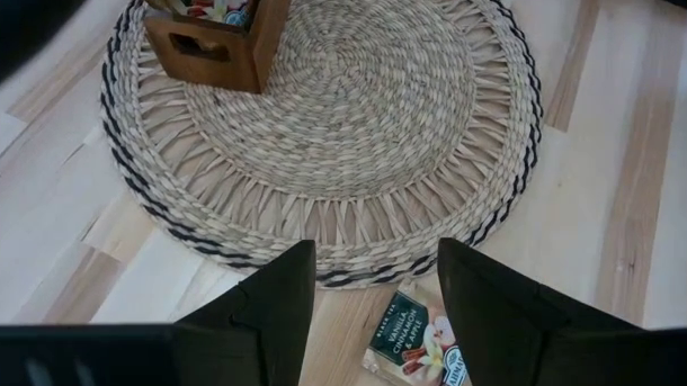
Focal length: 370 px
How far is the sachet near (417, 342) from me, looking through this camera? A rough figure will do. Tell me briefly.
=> Maybe 25 cm.
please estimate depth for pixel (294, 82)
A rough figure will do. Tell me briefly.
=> Looks like 31 cm.
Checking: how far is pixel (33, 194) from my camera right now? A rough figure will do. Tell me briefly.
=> 26 cm.
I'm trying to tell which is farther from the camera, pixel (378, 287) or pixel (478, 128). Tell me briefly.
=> Looks like pixel (478, 128).
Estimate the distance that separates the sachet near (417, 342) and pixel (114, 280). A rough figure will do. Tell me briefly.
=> 21 cm
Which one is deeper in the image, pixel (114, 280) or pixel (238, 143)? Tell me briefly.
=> Farther: pixel (238, 143)
